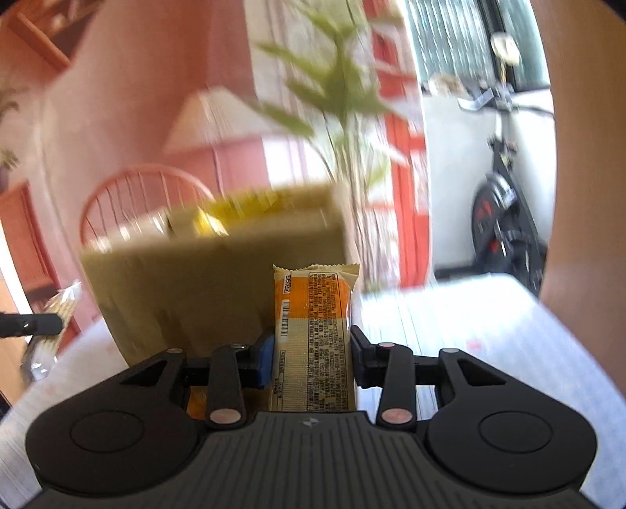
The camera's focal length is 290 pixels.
How far is the surface at (x=182, y=121) from the surface at (x=191, y=60)? [inches]
=> 5.6 in.
Point to the cardboard box. Answer "missing" if you can't see it.
=> (x=219, y=273)
